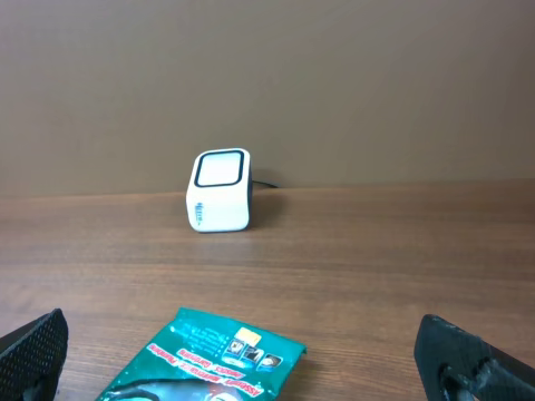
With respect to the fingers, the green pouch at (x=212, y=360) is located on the left.
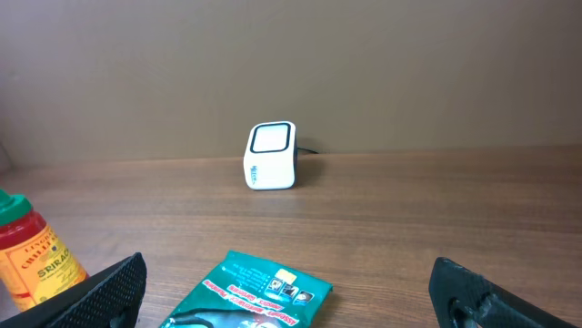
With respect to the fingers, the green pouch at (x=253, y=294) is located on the left.
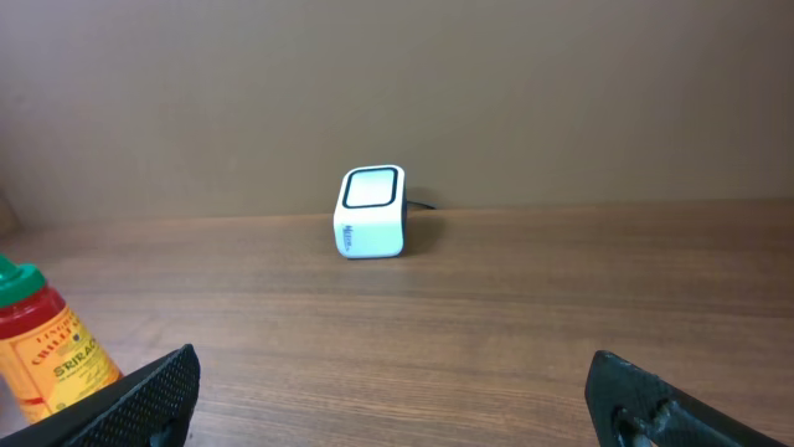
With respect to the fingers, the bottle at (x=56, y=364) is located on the left.
